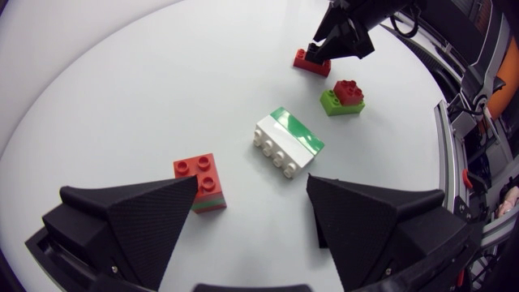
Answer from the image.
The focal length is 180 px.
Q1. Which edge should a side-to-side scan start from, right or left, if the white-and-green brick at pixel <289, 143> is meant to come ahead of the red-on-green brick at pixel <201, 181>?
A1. right

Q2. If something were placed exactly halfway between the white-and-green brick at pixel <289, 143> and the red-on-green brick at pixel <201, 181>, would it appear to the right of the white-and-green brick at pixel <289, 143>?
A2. no

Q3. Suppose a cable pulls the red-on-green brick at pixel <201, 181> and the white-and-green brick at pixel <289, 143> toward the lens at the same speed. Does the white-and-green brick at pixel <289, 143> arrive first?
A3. no

